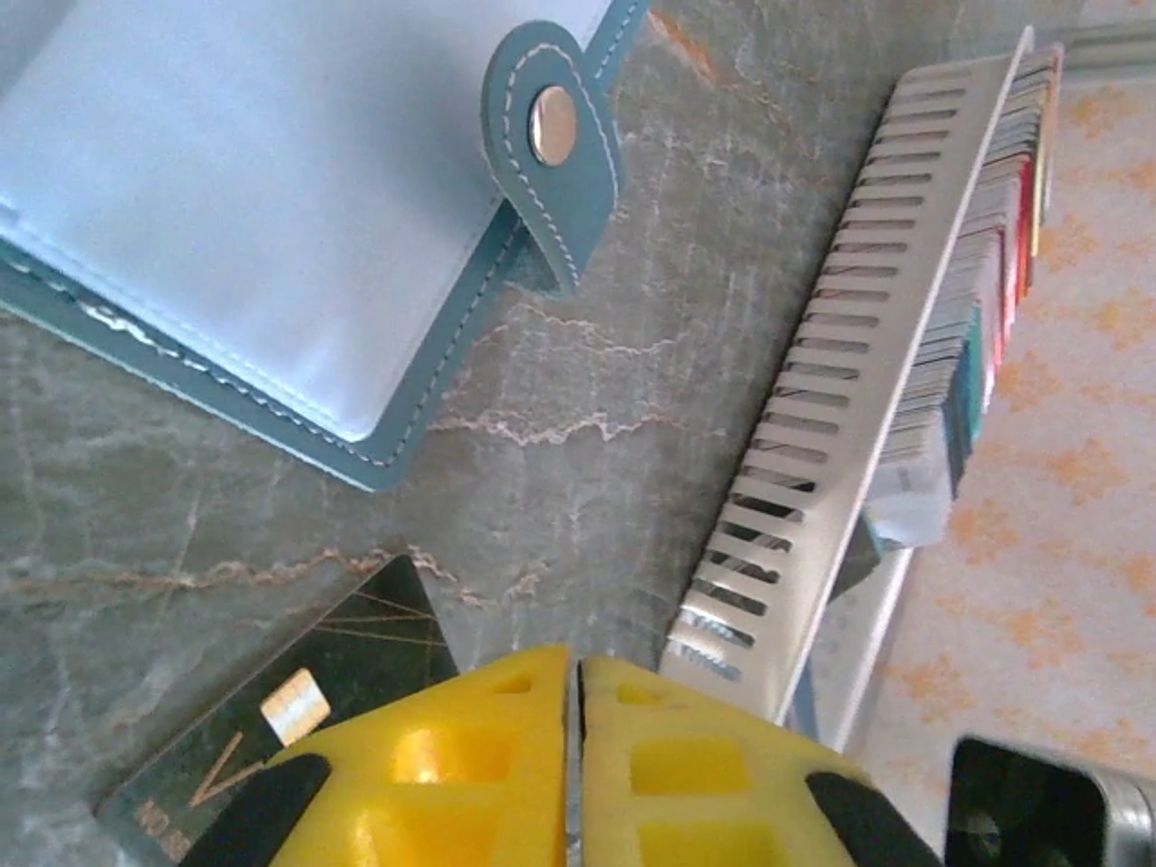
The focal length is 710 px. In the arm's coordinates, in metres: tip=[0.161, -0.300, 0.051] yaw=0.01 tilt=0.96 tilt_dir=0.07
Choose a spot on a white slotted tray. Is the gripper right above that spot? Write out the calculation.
White slotted tray: at (745, 631)
Going straight down, the gripper lands at: (373, 592)
Gap right in the image ≈ 0.097 m
Gap up in the image ≈ -0.060 m
Image right, in the arm's axes = (cos(yaw), sin(yaw)) = (cos(0.01), sin(0.01)) = (1.000, 0.010)
Image up, in the arm's axes = (-sin(yaw), cos(yaw)) = (-0.010, 1.000)
Move = gap right × image right + gap up × image up = 0.097 × (1.000, 0.010) + (-0.060) × (-0.010, 1.000) = (0.098, -0.059) m
Goal = tip + move = (0.161, -0.300) + (0.098, -0.059) = (0.259, -0.359) m
Length of the move = √(0.098² + (-0.059)²) = 0.114 m
Lined up (within 0.02 m)? 0.114 ≥ 0.02, so no
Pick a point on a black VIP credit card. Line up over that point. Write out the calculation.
Black VIP credit card: at (374, 651)
Going straight down, the gripper lands at: (373, 592)
Gap right in the image ≈ -0.002 m
Gap up in the image ≈ -0.011 m
Image right, in the arm's axes = (cos(yaw), sin(yaw)) = (cos(0.01), sin(0.01)) = (1.000, 0.010)
Image up, in the arm's axes = (-sin(yaw), cos(yaw)) = (-0.010, 1.000)
Move = gap right × image right + gap up × image up = -0.002 × (1.000, 0.010) + (-0.011) × (-0.010, 1.000) = (-0.002, -0.011) m
Goal = tip + move = (0.161, -0.300) + (-0.002, -0.011) = (0.159, -0.311) m
Length of the move = √((-0.002)² + (-0.011)²) = 0.011 m
Lined up before moving (within 0.02 m)? 0.011 < 0.02, so yes
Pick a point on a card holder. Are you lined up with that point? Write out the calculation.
Card holder: at (275, 203)
Going straight down, the gripper lands at: (373, 592)
Gap right in the image ≈ -0.009 m
Gap up in the image ≈ 0.062 m
Image right, in the arm's axes = (cos(yaw), sin(yaw)) = (cos(0.01), sin(0.01)) = (1.000, 0.010)
Image up, in the arm's axes = (-sin(yaw), cos(yaw)) = (-0.010, 1.000)
Move = gap right × image right + gap up × image up = -0.009 × (1.000, 0.010) + 0.062 × (-0.010, 1.000) = (-0.010, 0.062) m
Goal = tip + move = (0.161, -0.300) + (-0.010, 0.062) = (0.151, -0.238) m
Length of the move = √((-0.010)² + 0.062²) = 0.063 m
Lined up (within 0.02 m)? 0.063 ≥ 0.02, so no
